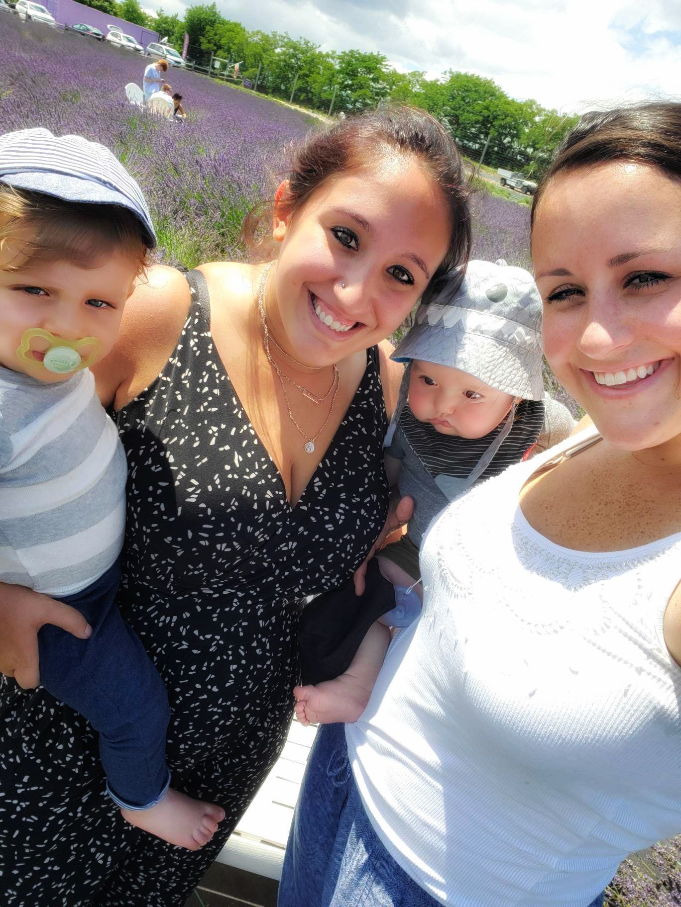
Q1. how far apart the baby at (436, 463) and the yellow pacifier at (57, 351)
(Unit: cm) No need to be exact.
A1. 44 cm

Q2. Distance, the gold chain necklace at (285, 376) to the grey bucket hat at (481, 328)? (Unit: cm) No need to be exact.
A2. 22 cm

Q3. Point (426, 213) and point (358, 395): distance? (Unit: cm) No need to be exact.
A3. 21 cm

